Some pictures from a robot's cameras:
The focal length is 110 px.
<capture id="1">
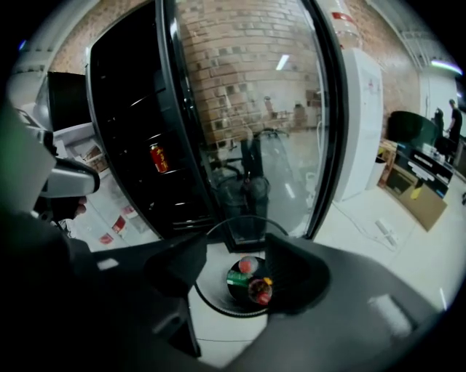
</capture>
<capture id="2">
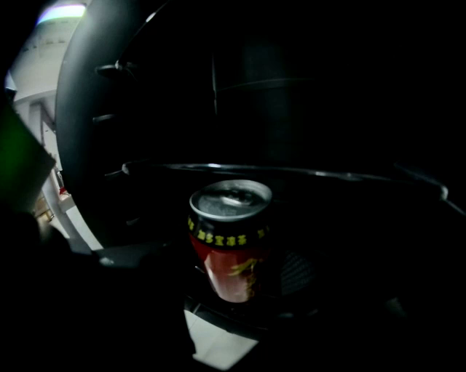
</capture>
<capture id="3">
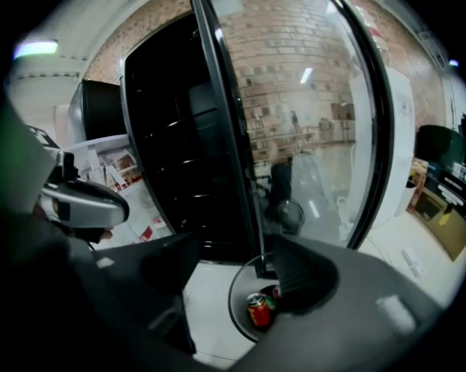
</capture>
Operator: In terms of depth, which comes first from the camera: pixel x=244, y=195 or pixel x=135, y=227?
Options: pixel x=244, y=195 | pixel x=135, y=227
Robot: pixel x=244, y=195
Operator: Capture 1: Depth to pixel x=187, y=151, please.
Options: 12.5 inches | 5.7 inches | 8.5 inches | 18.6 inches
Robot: 8.5 inches
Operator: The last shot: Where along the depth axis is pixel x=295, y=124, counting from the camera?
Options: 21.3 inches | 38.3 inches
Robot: 21.3 inches
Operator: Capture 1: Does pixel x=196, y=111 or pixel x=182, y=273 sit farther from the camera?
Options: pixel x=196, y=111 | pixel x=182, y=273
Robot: pixel x=196, y=111
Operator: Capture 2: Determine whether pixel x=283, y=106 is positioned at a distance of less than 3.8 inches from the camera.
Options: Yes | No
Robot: No
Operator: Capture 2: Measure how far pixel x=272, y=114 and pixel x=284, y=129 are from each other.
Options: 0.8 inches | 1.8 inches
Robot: 1.8 inches
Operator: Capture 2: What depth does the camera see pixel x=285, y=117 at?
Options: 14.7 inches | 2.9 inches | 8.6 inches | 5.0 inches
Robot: 8.6 inches
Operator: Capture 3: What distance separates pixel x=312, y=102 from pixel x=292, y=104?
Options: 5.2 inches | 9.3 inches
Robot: 5.2 inches
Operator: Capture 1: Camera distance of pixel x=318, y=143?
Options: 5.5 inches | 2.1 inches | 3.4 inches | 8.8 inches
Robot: 8.8 inches
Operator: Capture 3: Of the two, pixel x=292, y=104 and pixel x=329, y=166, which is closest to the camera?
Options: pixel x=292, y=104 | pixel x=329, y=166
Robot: pixel x=292, y=104
